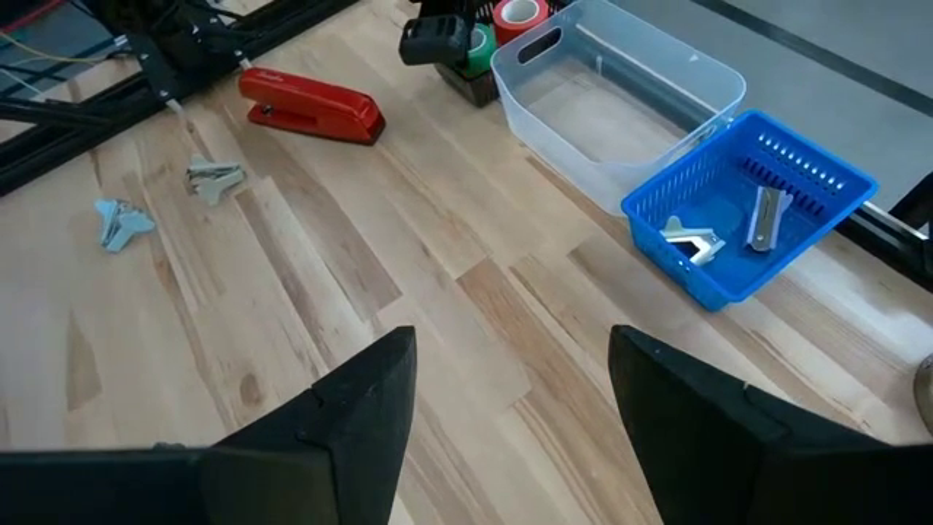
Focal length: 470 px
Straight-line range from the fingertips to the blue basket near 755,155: 15.8 inches.
